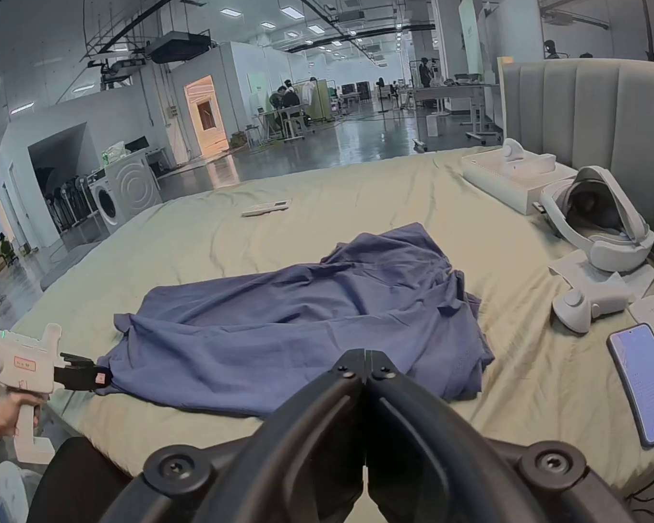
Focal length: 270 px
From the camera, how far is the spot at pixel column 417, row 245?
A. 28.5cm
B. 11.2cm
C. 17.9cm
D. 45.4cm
D
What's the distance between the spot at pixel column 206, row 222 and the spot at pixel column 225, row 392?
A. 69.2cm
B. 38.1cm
A
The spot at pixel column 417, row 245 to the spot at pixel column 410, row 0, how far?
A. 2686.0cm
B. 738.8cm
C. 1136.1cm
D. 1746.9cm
B
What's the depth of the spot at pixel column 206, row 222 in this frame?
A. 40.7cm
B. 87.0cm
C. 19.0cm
B
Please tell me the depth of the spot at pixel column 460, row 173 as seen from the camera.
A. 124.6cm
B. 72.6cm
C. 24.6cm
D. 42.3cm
B
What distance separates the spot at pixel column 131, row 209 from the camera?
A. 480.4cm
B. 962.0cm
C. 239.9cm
C
